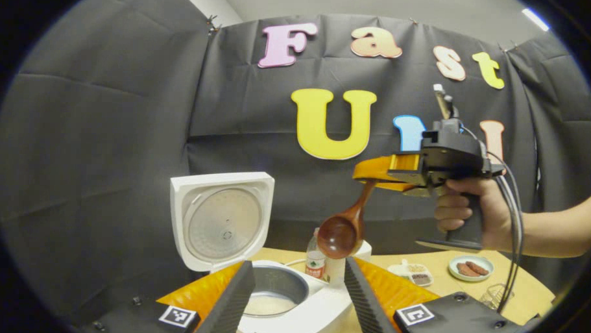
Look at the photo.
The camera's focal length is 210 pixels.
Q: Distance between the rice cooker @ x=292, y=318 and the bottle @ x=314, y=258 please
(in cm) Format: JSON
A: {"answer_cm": 39.2}
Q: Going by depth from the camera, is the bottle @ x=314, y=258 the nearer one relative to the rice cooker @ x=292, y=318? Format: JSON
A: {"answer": false}
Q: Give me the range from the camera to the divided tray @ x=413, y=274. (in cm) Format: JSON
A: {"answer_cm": 61.6}
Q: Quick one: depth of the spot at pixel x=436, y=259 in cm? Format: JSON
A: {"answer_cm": 71.1}
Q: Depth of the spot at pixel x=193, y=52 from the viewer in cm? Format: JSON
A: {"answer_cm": 86.0}
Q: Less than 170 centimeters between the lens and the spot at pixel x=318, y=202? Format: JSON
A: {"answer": true}
